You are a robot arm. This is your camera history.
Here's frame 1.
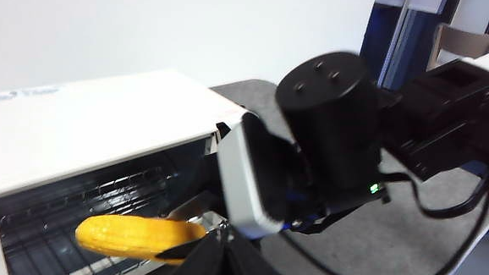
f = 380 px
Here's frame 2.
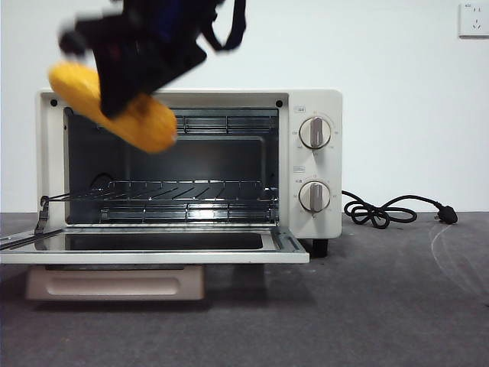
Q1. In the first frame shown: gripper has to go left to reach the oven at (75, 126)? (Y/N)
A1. Y

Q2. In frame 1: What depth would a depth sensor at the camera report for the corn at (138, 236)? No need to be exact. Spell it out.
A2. twenty-seven centimetres

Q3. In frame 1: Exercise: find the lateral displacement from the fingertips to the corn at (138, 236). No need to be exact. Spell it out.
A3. left by six centimetres

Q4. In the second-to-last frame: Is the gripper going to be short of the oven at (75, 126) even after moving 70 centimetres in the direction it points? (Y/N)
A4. N

